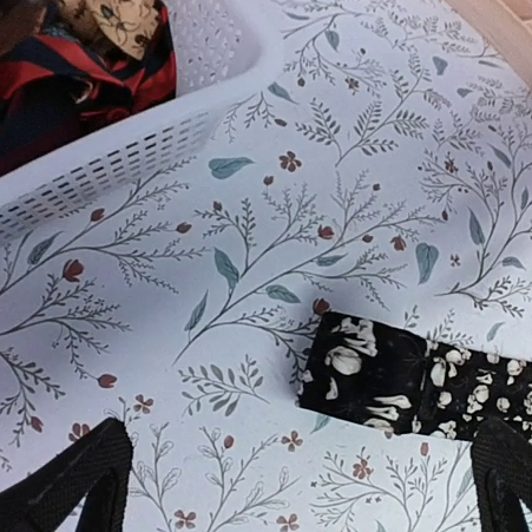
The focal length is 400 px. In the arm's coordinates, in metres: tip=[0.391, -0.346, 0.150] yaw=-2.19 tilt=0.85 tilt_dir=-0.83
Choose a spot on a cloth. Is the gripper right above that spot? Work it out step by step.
Cloth: at (376, 375)
Going straight down, the gripper lands at: (246, 417)
Offset right in the picture ≈ 0.061 m
Offset up in the picture ≈ 0.024 m
Picture right, in the arm's axes = (cos(yaw), sin(yaw)) = (cos(-2.19), sin(-2.19)) = (-0.580, -0.814)
Picture up, in the arm's axes = (-sin(yaw), cos(yaw)) = (0.814, -0.580)
Move = offset right × picture right + offset up × picture up = 0.061 × (-0.580, -0.814) + 0.024 × (0.814, -0.580) = (-0.016, -0.064) m
New position = tip + move = (0.391, -0.346) + (-0.016, -0.064) = (0.375, -0.410) m
Length of the move = √((-0.016)² + (-0.064)²) = 0.066 m
Lined up (within 0.02 m)? 0.066 ≥ 0.02, so no
